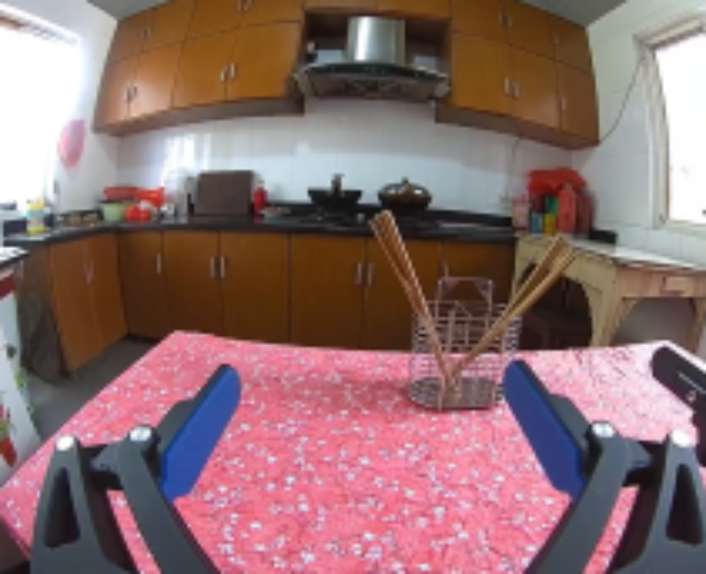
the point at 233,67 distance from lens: 141 cm.
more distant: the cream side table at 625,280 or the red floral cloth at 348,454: The cream side table.
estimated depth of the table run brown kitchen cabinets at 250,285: 153 cm.
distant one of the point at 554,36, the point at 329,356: The point at 554,36.
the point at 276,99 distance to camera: 151 cm.
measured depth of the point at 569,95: 139 cm.
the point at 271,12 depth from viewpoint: 131 cm.
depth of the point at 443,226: 177 cm.
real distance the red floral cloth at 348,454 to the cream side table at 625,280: 94 cm.
